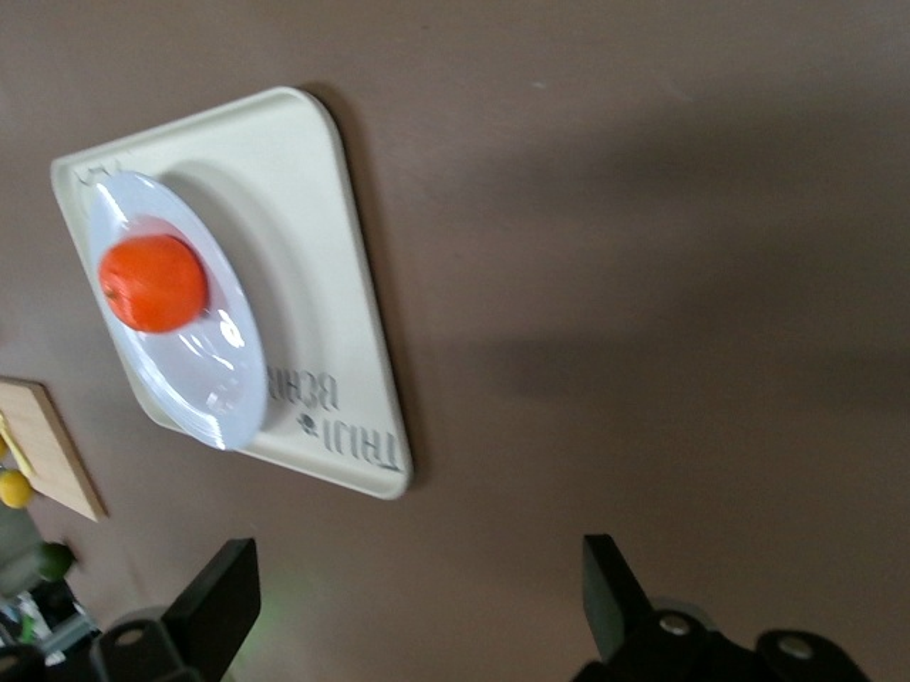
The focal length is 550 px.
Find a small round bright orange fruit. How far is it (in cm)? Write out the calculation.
Pixel: (150, 276)
Opposite edges: (133, 237), (174, 328)
Apparent size = sqrt((174 - 133)^2 + (328 - 237)^2) = 100 px
Real size: about 7.0 cm
Distance = focal length * real size / apparent size = 550 * 7.0 / 100 = 38.5 cm
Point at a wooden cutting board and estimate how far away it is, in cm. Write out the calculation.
Pixel: (33, 419)
Opposite edges: (12, 379), (73, 508)
Apparent size = sqrt((73 - 12)^2 + (508 - 379)^2) = 143 px
Real size: about 24.2 cm
Distance = focal length * real size / apparent size = 550 * 24.2 / 143 = 93.1 cm
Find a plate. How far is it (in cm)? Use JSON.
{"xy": [204, 370], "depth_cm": 48.9}
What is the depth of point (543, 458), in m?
0.302
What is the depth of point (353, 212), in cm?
30.8
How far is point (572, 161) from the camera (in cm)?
23.1
